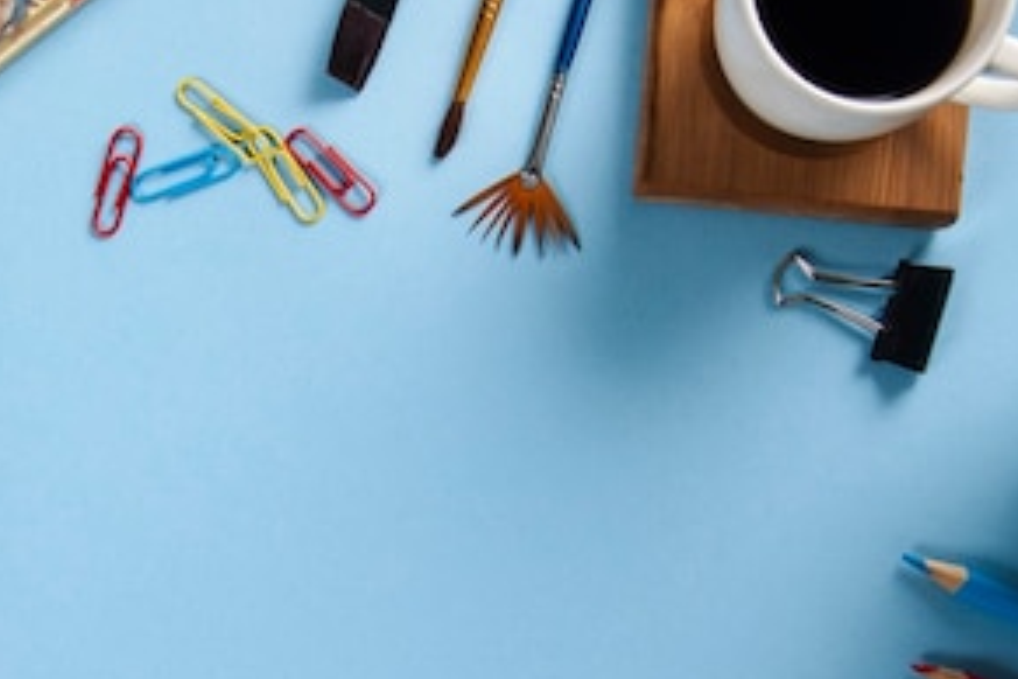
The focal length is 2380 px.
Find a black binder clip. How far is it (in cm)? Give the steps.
Position in the image: (886, 327)
Endpoints: (771, 274), (939, 320)
Apparent size = sqrt((939 - 771)^2 + (320 - 274)^2) = 174 px
Actual size ≈ 4.3 cm
Depth = focal length * actual size / apparent size = 2380 * 4.3 / 174 = 58.8 cm
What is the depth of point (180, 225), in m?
0.60
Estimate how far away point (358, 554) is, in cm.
60.1
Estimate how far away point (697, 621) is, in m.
0.60
